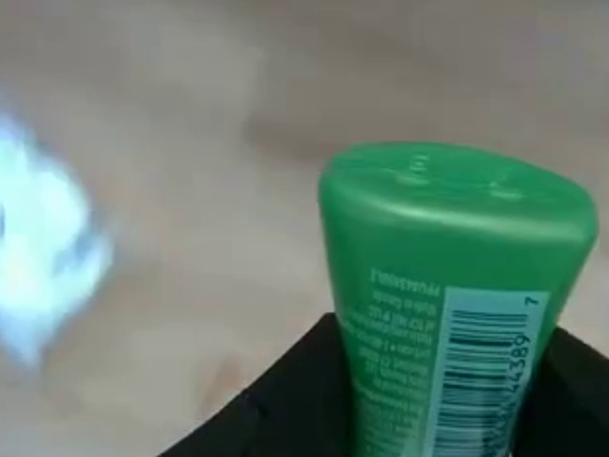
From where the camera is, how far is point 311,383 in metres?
0.078

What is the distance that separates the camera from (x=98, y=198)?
25.8 centimetres

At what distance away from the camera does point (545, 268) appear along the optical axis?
0.239 ft

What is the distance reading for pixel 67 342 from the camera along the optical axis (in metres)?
0.278

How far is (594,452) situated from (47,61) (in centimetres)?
23.7

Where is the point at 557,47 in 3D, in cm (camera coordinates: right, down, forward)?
(8.4, -6.0, 20.5)

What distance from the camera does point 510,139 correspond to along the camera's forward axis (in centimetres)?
21.5

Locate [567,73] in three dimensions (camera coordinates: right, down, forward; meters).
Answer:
(0.088, -0.052, 0.206)

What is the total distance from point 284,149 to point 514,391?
0.552ft

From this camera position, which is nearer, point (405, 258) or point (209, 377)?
point (405, 258)

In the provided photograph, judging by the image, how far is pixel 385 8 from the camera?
0.706 ft

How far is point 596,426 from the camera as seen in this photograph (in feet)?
0.228

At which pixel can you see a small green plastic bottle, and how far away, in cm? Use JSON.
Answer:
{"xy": [451, 360], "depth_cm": 7.7}

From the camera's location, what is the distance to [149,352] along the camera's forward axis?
0.270 meters

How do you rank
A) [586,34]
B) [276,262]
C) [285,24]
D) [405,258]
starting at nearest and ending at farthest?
[405,258] → [586,34] → [285,24] → [276,262]

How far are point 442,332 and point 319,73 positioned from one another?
16.5cm

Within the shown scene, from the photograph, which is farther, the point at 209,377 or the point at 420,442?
the point at 209,377

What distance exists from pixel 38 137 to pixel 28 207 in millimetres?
32
